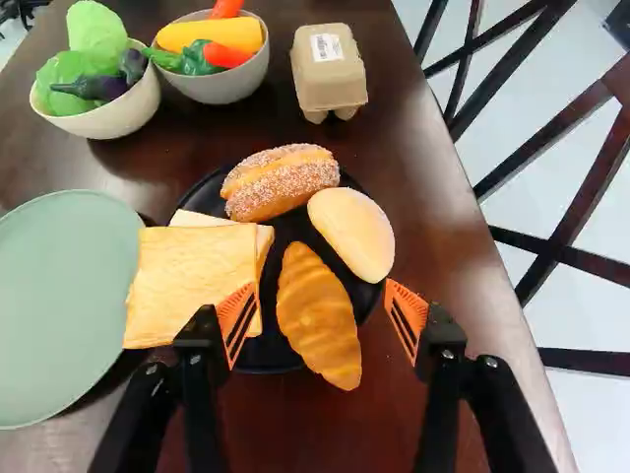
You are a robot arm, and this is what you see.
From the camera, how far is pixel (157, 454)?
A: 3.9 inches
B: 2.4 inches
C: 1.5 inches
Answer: A
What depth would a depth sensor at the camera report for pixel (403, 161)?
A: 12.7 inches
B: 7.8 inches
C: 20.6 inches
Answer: A
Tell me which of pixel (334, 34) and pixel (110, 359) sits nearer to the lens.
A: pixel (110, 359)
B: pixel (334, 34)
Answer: A
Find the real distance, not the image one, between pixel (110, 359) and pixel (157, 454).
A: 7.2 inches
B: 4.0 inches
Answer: A
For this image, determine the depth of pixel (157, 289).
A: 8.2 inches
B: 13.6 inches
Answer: A
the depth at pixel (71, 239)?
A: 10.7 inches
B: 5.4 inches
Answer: A
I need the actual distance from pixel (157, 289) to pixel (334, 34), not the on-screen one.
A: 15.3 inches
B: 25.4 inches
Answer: A
